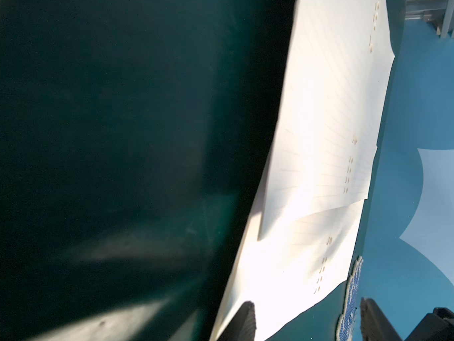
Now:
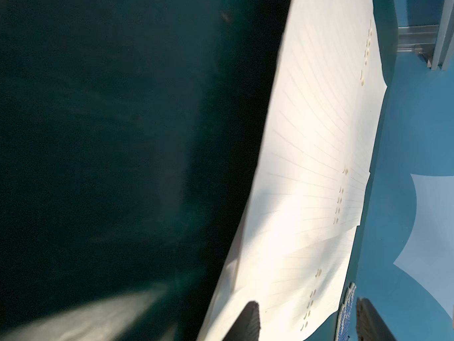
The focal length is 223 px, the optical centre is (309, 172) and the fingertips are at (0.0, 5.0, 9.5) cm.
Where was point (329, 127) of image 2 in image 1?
[340, 95]
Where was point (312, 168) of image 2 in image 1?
[324, 135]
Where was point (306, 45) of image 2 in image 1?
[319, 3]
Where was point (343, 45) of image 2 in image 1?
[353, 6]
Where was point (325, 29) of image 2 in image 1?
out of view
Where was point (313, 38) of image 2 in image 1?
out of view
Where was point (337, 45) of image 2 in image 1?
[348, 5]
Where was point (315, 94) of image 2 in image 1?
[327, 55]
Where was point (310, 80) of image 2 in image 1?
[323, 40]
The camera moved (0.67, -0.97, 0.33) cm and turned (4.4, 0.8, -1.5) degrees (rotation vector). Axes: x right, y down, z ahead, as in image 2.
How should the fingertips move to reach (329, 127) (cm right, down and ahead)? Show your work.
Match in image 1: (340, 95)
Lens distortion: small, but non-square pixels can throw off triangulation
Depth ≈ 15.7 cm
Right of the camera ≈ 1.4 cm
Down from the camera ≈ -3.0 cm
Offset = (right, down, depth) - fingertips = (1.4, -3.0, 15.7) - (0.0, 5.0, 9.5) = (1.4, -8.0, 6.2) cm
Between the fingers? no
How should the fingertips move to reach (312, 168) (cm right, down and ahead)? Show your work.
Match in image 1: (324, 135)
Lens distortion: small, but non-square pixels can throw off triangulation
Depth ≈ 14.7 cm
Right of the camera = (x - centre x) × depth / focal length = (312 - 309) × 14.7 / 223 = 0.2 cm
Down from the camera = (y - centre y) × depth / focal length = (168 - 172) × 14.7 / 223 = -0.3 cm
Offset = (right, down, depth) - fingertips = (0.2, -0.3, 14.7) - (0.0, 5.0, 9.5) = (0.2, -5.3, 5.2) cm
Between the fingers? no
